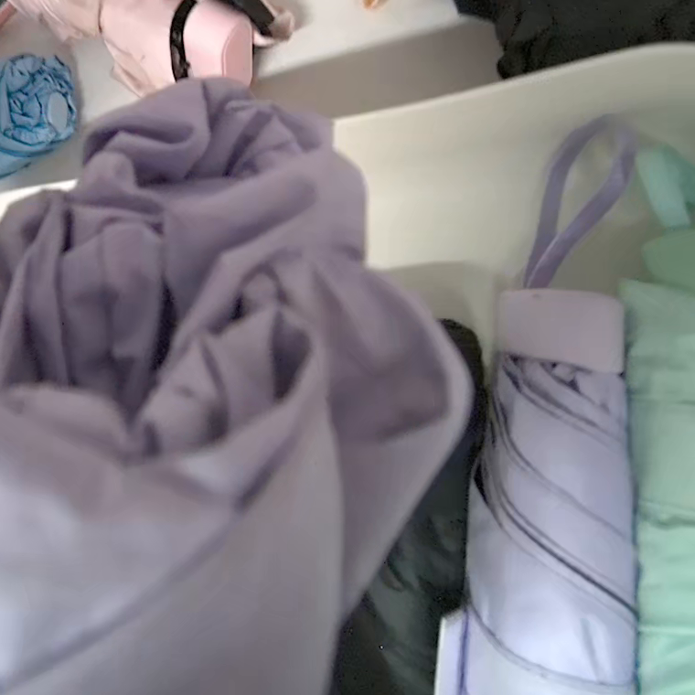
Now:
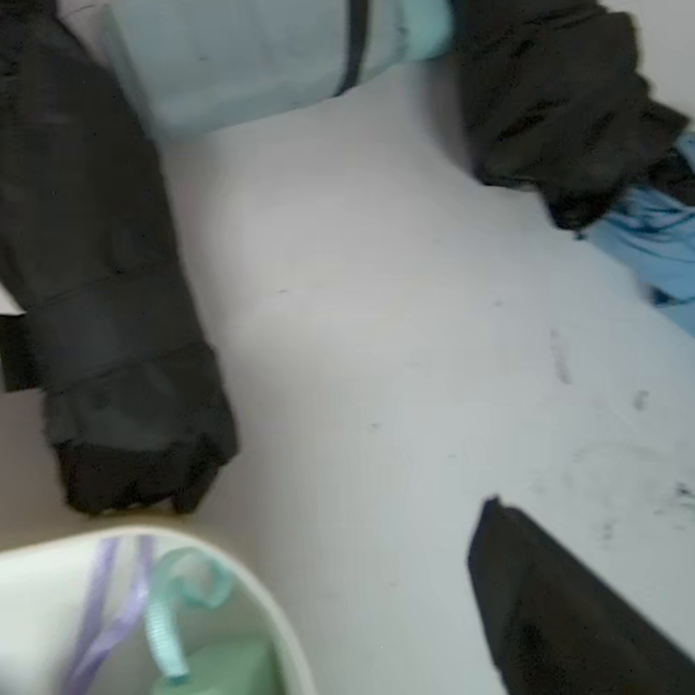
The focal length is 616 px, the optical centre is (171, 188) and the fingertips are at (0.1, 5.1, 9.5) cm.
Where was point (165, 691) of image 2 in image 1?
[667, 239]
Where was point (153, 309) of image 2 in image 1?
out of view
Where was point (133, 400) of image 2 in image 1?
out of view
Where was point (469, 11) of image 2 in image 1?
out of view
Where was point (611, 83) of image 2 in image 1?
out of view
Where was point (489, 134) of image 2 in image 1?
out of view
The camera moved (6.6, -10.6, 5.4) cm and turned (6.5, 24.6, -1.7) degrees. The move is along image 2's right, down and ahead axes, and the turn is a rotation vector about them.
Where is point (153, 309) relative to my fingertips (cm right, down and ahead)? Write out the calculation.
Same point in image 1: out of view, so can't triangulate
Estimated depth ≈ 22.7 cm
Right of the camera ≈ -0.7 cm
Down from the camera ≈ 4.2 cm
Offset = (right, down, depth) - fingertips = (-0.7, 4.2, 22.7) - (0.1, 5.1, 9.5) = (-0.8, -0.9, 13.2) cm
Is that point where the fingertips would close? no
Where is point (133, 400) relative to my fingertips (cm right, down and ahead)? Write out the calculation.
Same point in image 1: out of view, so can't triangulate
Estimated depth ≈ 21.6 cm
Right of the camera ≈ -1.3 cm
Down from the camera ≈ 6.9 cm
Offset = (right, down, depth) - fingertips = (-1.3, 6.9, 21.6) - (0.1, 5.1, 9.5) = (-1.4, 1.8, 12.1) cm
Is that point where the fingertips would close? no
